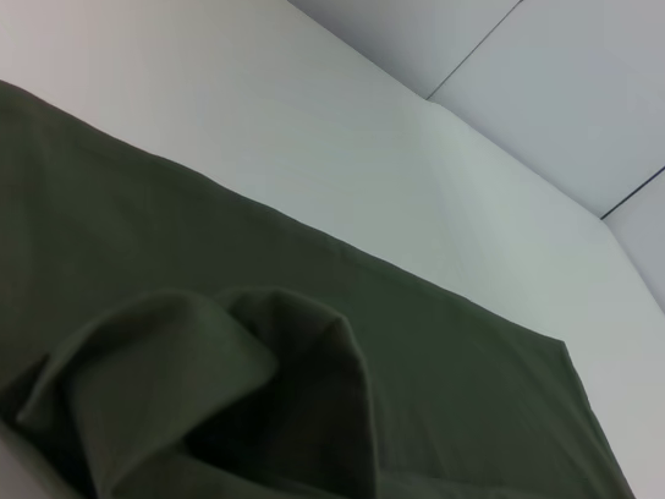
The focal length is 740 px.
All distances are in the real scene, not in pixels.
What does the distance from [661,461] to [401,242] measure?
1.020ft

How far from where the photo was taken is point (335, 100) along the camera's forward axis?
0.710 m

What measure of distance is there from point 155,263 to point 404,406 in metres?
0.168

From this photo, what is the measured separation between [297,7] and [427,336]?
0.466 metres

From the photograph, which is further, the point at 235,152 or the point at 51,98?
the point at 235,152

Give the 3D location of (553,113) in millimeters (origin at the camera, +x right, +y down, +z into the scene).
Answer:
(292, -181, 993)

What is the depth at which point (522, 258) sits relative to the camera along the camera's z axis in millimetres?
769

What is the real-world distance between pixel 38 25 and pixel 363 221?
26.0 centimetres

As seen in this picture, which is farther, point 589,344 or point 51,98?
point 589,344

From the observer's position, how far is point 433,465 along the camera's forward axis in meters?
0.419

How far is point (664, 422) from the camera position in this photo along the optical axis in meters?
0.730

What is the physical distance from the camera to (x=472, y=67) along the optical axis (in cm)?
92.8

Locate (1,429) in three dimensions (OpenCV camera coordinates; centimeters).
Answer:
(-11.6, 6.4, 26.5)

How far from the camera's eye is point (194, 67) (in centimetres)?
56.0

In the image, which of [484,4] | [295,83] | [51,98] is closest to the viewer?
[51,98]

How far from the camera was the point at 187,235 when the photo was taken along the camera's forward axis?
41.2cm

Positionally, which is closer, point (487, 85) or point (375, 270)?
point (375, 270)

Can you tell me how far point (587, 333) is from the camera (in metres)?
0.752

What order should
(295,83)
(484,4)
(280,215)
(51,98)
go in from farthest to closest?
(484,4) > (295,83) > (280,215) > (51,98)

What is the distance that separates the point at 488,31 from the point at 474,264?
36.0cm

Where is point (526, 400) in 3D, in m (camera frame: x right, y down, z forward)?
(0.144, 0.112, 0.549)

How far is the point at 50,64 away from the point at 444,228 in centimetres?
37.0

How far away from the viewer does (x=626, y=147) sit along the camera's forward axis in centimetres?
105.0
